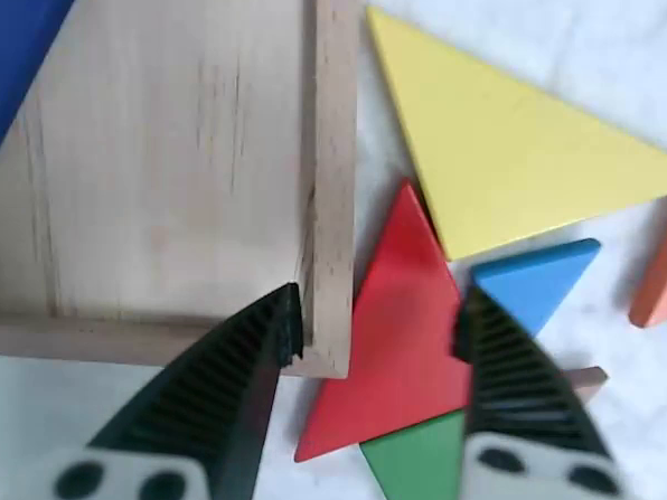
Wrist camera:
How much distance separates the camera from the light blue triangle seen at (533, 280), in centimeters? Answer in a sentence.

The light blue triangle seen at (533, 280) has a depth from the camera of 13.5 centimeters.

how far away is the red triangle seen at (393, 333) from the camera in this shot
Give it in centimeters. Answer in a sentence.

The red triangle seen at (393, 333) lies at roughly 14.4 centimeters from the camera.

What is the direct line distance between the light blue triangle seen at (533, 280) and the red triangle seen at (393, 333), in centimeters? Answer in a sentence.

distance from the light blue triangle seen at (533, 280) to the red triangle seen at (393, 333) is roughly 4.1 centimeters

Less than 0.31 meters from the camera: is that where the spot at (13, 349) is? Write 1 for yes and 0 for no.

1

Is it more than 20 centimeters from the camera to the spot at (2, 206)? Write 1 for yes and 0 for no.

0

